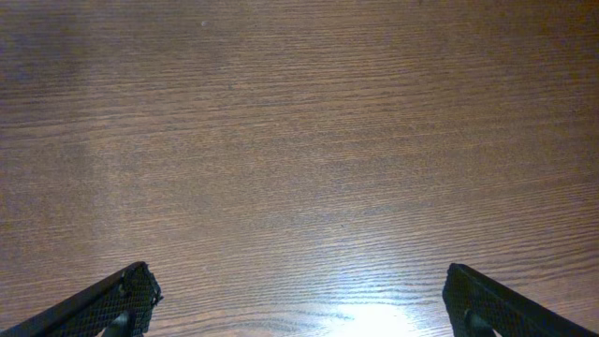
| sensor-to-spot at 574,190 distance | 29 cm |
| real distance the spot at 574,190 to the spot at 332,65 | 26 cm |
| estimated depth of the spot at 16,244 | 22 cm |
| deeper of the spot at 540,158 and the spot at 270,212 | The spot at 540,158 |
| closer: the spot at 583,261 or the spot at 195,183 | The spot at 195,183 |
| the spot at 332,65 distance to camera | 25 cm |
